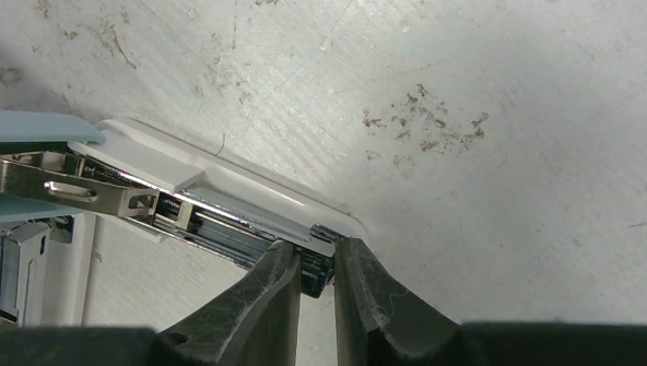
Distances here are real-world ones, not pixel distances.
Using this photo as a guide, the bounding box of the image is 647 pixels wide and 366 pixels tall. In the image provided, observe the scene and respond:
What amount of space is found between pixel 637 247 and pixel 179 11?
0.165 m

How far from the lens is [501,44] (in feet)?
0.453

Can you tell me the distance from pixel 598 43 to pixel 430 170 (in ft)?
0.196

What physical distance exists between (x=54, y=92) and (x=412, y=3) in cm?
13.2

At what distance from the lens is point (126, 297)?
197 millimetres

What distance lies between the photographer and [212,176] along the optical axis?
0.546ft

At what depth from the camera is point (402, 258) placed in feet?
0.541

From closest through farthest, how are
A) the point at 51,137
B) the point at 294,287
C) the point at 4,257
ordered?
1. the point at 294,287
2. the point at 51,137
3. the point at 4,257

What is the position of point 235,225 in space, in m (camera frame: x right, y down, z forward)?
(-0.028, 0.014, 0.152)

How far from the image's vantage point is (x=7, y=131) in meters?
0.132

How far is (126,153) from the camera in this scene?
154 mm

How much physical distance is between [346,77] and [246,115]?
3.7 centimetres

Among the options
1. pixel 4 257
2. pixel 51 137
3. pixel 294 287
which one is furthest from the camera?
pixel 4 257

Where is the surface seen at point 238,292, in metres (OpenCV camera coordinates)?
(-0.017, 0.022, 0.094)

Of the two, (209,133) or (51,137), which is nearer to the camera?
(51,137)

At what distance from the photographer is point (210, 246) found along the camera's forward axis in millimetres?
154

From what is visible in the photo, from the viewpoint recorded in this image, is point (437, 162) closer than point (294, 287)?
No

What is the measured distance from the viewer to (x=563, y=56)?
0.136 metres

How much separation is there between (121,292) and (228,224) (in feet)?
0.251

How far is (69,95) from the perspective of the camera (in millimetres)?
174

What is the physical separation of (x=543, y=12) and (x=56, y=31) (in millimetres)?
161

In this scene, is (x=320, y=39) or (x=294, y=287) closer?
(x=294, y=287)

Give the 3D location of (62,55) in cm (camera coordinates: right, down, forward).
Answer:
(-9.4, -4.6, 17.0)
